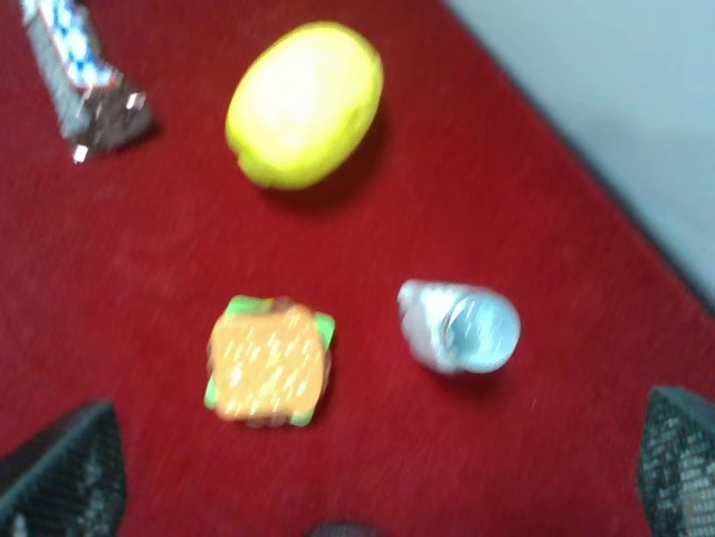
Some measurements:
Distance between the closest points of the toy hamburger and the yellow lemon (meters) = 0.054
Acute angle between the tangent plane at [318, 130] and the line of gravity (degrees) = 68
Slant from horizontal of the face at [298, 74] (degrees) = 23
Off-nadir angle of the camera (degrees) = 10
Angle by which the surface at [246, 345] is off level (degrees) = 8
